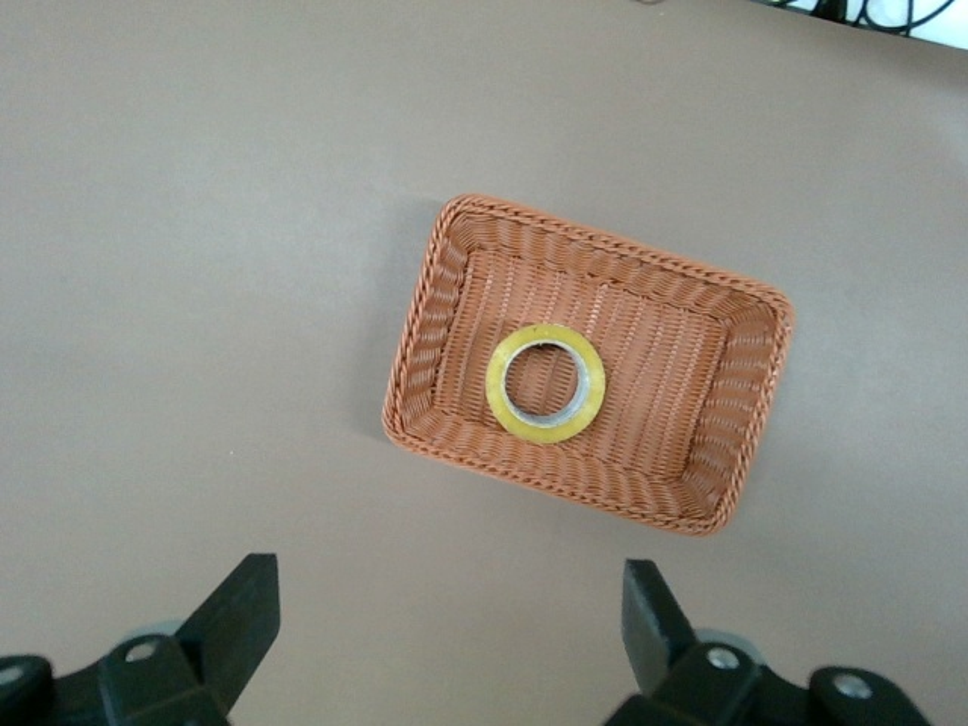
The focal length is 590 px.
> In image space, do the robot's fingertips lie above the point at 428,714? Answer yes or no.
yes
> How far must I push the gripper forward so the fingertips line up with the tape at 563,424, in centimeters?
41.1 cm
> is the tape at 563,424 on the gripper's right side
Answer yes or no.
yes
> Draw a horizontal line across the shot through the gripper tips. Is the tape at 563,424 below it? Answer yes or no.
no
